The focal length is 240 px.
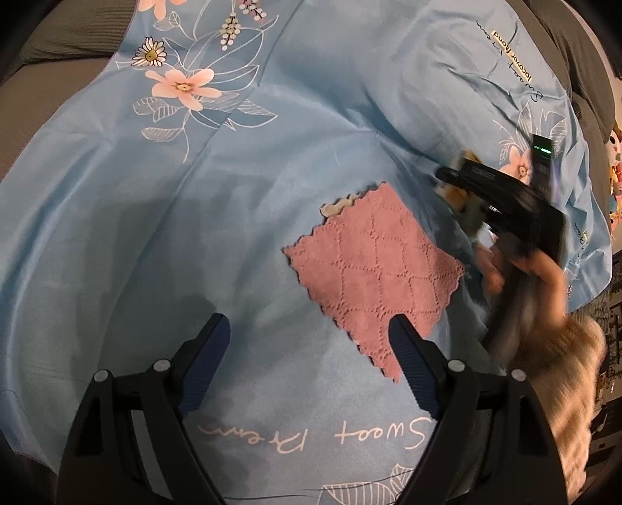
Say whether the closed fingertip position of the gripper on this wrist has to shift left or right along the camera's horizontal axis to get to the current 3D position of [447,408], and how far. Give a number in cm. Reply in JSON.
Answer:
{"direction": "right", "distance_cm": 4.0}

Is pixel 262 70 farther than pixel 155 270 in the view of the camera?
Yes

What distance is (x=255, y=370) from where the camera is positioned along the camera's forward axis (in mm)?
123

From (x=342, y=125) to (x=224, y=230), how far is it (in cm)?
21.5

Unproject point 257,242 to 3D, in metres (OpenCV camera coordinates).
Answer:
(-0.036, -0.008, 0.157)

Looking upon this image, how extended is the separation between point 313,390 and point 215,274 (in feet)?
0.307

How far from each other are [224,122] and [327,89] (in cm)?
14.3

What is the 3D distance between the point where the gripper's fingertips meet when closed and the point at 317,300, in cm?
2.7

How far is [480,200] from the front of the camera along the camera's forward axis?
21.8cm

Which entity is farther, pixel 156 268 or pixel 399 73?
pixel 399 73

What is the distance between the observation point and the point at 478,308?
0.231 metres

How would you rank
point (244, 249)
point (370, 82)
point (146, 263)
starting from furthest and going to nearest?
point (370, 82), point (244, 249), point (146, 263)

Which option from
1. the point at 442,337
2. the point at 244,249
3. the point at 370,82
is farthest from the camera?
the point at 370,82

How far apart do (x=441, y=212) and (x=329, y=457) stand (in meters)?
0.297

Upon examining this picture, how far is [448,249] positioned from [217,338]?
25.4 centimetres

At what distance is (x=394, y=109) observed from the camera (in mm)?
251

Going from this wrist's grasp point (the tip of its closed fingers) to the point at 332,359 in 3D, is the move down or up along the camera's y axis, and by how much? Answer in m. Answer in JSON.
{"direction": "down", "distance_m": 0.034}

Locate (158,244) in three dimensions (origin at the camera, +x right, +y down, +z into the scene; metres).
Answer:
(-0.096, -0.007, 0.128)

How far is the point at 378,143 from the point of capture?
29.0 cm

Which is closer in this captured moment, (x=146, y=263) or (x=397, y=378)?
(x=146, y=263)

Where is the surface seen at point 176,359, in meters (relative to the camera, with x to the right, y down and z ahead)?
(-0.050, 0.039, 0.072)

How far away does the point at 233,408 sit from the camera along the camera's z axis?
107mm

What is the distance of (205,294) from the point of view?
12.9cm

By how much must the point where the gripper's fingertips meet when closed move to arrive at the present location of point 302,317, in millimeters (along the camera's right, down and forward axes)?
(-5, 6, 19)

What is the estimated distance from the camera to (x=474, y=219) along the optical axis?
23.1cm

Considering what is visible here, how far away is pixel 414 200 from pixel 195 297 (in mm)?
249

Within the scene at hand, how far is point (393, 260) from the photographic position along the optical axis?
0.195 metres
